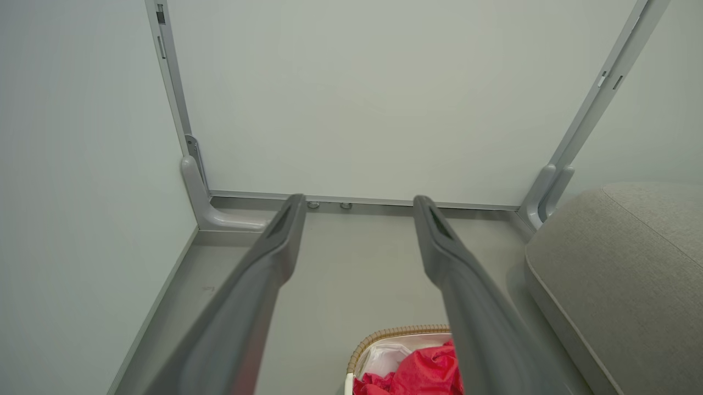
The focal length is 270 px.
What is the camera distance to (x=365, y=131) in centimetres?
65.9

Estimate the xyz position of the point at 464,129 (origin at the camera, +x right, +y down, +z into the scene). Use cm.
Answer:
(29.0, -15.2, 67.8)

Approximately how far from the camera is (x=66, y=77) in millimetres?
257

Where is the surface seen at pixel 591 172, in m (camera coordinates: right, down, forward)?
(0.736, -0.050, 0.794)

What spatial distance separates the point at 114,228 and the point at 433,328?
0.48m

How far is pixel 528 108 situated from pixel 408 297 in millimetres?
552

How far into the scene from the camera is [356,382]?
0.36 metres

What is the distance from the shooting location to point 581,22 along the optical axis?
0.55m

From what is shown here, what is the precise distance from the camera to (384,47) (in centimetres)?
55.3

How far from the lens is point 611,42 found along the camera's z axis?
22.90 inches

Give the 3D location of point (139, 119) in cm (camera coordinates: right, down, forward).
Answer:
(-31.2, -10.2, 38.3)

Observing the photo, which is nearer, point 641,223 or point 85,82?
point 85,82

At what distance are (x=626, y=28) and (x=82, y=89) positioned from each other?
39.41 inches

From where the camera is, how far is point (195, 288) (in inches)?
22.74

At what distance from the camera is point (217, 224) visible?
0.61 meters

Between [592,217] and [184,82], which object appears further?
[184,82]

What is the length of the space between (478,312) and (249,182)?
722mm

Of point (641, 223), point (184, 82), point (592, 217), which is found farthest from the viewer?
point (184, 82)

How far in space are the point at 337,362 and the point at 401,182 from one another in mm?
467

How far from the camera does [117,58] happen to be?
12.94 inches

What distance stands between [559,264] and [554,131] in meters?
0.38

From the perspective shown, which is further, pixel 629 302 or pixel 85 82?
pixel 629 302

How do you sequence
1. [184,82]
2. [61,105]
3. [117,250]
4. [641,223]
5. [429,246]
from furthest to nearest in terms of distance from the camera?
[184,82], [641,223], [117,250], [61,105], [429,246]
